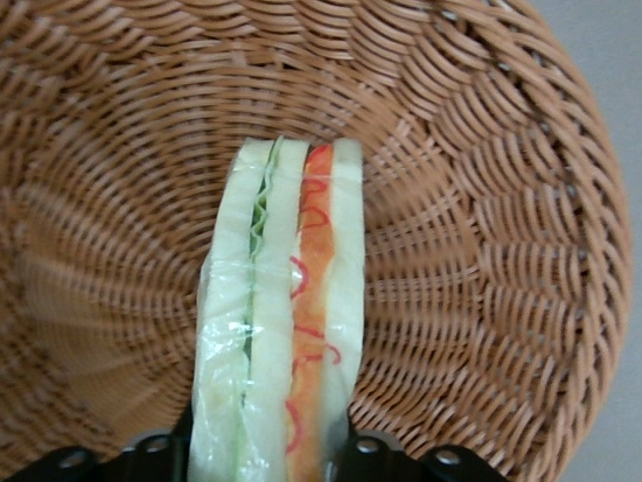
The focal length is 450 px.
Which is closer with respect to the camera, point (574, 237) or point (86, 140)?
point (574, 237)

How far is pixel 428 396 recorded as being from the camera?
0.720 feet

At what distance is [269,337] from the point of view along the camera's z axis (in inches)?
4.54

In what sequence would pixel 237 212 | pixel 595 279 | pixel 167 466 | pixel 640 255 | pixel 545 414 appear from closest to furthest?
pixel 167 466, pixel 237 212, pixel 595 279, pixel 545 414, pixel 640 255

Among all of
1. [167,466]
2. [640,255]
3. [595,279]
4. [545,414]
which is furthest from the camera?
[640,255]

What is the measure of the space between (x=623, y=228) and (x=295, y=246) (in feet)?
0.366

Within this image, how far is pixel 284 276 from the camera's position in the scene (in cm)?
12.2

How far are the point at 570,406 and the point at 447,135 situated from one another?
114 millimetres

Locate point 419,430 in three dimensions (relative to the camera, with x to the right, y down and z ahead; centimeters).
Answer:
(4.9, 9.5, 22.3)

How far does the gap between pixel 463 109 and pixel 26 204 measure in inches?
7.52

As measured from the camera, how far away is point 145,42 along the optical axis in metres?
0.176

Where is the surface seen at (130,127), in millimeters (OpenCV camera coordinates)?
(-82, -49, 194)

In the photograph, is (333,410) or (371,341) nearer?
(333,410)

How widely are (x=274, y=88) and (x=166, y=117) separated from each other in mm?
48

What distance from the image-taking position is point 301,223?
0.129 meters

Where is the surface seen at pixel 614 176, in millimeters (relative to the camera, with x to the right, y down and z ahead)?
(94, -20, 149)

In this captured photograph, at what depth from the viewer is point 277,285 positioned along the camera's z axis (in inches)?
4.74

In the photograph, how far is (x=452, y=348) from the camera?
213 mm

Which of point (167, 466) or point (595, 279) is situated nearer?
point (167, 466)

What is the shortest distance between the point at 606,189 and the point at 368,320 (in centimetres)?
10.8

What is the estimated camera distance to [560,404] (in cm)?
17.5

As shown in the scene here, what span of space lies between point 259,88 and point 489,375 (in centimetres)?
16.0

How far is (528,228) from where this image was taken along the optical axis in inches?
6.96
